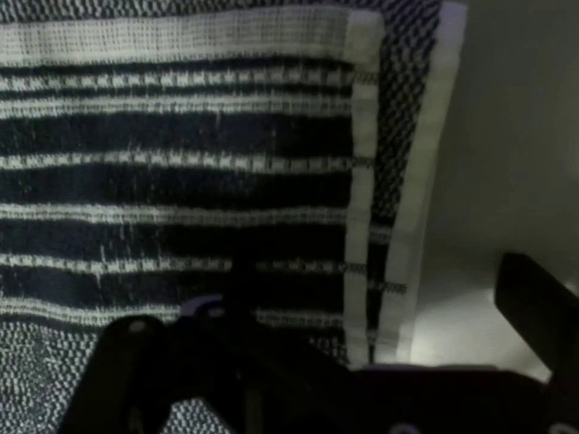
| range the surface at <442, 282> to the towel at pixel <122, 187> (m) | 0.12 |
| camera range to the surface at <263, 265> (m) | 0.16 |
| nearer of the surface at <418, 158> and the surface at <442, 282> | surface at <418, 158> |
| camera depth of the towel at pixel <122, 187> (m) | 0.16 |
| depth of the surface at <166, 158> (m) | 0.15 |
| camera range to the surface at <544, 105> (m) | 0.15 |
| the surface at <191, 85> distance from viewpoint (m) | 0.15 |
